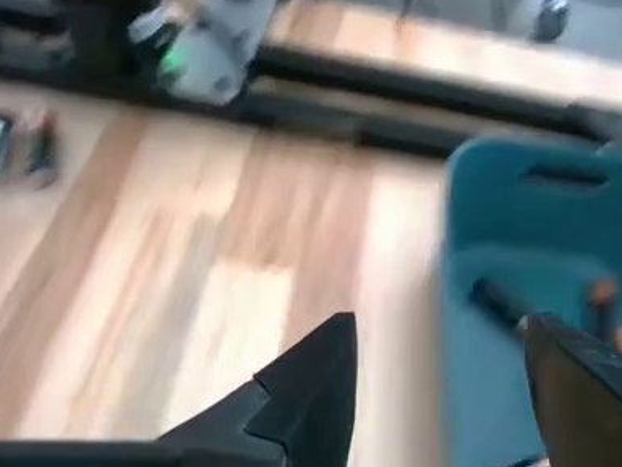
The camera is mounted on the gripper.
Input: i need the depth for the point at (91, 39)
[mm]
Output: 332
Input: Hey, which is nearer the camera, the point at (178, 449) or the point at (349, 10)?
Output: point at (178, 449)
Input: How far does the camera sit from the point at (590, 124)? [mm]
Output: 359
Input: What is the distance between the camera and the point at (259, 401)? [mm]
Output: 69
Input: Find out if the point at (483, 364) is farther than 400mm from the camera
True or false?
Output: False
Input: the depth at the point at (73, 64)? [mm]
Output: 351
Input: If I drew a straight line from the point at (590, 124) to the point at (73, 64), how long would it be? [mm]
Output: 349
